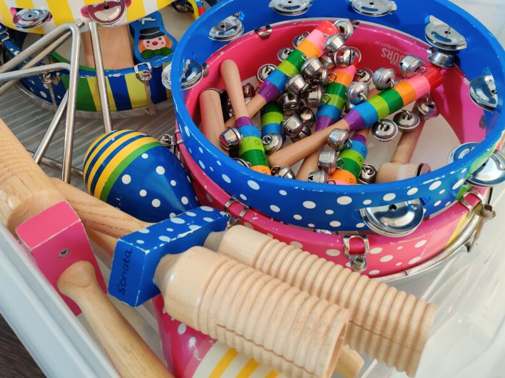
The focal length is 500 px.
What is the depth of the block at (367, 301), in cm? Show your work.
Edges: (207, 237), (425, 342)
Real span ≈ 14.3 cm
Span in the image = √((425 − 207)² + (342 − 237)²) = 242 px
Distance from the camera = focal length × real span ÷ span in the image = 500 × 14.3 ÷ 242 = 29.5 cm
